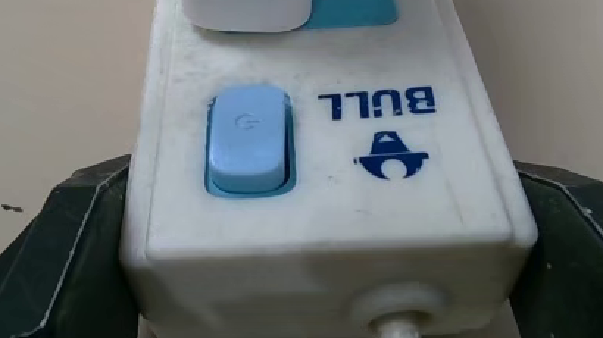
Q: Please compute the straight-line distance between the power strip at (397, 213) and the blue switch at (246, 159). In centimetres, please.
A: 2.1 centimeters
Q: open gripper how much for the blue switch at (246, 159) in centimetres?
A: 1.1 centimeters
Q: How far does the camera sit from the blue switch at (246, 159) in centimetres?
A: 7.7 centimeters
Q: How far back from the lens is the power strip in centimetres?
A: 7.4 centimeters
